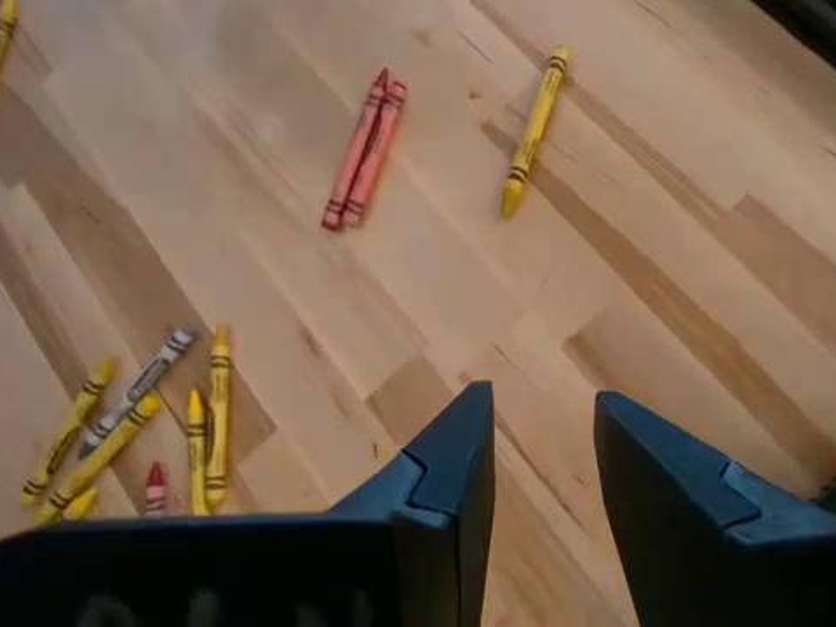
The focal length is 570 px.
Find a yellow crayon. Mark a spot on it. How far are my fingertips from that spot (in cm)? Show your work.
Where the fingertips would meet: pixel (559, 410), depth: about 10.9 cm
Yellow crayon: pixel (533, 129), depth: about 28.1 cm
Forward = object depth - fingertip depth = 28.1 - 10.9 = 17.2 cm
Right of the fingertips: about 0.4 cm
Down from the fingertips: about -11.0 cm
Distance = sqrt(forward^2 + right^2 + down^2) = sqrt(17.2^2 + 0.4^2 + (-11.0)^2) = 20.4 cm
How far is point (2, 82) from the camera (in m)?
0.357
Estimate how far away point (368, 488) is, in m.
0.067
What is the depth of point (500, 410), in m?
0.269
